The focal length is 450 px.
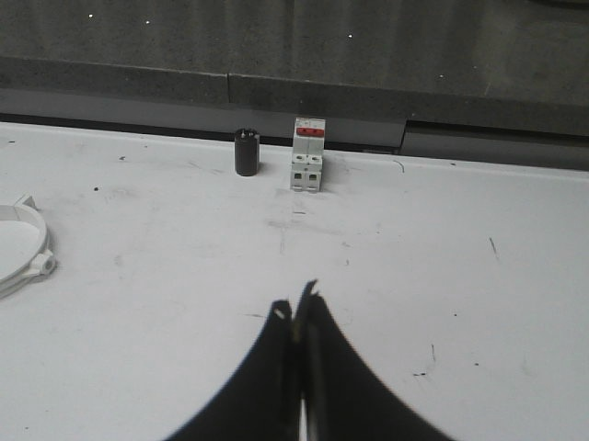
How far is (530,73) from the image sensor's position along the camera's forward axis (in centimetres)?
59.4

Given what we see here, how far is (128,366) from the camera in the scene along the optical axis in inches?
14.11

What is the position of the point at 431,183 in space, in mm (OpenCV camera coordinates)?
(173, -33, 565)

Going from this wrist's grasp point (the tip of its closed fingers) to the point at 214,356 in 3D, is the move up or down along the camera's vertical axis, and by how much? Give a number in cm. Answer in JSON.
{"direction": "down", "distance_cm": 8.7}

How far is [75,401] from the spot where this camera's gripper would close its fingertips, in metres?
0.29

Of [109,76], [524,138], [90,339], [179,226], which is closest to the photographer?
[90,339]

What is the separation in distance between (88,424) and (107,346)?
2.44 inches

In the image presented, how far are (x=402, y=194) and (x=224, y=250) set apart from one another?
22.7 cm

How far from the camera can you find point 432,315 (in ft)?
1.35

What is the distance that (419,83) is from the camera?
0.56 m

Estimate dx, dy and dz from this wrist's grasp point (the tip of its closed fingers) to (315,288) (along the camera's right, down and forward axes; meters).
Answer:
(0.019, 0.042, 0.312)

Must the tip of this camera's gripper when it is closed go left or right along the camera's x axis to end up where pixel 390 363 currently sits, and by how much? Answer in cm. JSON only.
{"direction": "right", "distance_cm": 7.8}

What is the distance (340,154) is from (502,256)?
0.23 meters

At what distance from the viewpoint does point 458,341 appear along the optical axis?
392 mm

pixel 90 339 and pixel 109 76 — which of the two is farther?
pixel 109 76

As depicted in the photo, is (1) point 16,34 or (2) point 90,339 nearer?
(2) point 90,339

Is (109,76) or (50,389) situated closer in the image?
(50,389)

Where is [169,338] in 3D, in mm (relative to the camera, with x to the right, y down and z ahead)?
(-101, 107, 379)

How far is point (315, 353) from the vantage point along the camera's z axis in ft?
0.28

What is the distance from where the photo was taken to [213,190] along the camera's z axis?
0.53 meters

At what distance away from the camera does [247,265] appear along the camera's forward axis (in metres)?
0.45

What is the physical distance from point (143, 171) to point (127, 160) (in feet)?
0.11

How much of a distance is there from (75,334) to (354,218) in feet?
0.97

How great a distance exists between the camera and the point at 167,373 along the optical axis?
35.6cm

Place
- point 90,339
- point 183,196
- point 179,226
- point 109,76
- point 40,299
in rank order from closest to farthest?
point 90,339 < point 40,299 < point 179,226 < point 183,196 < point 109,76

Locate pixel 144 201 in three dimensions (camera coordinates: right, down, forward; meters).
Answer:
(-0.164, -0.009, 0.508)

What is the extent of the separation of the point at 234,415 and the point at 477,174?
0.58 metres
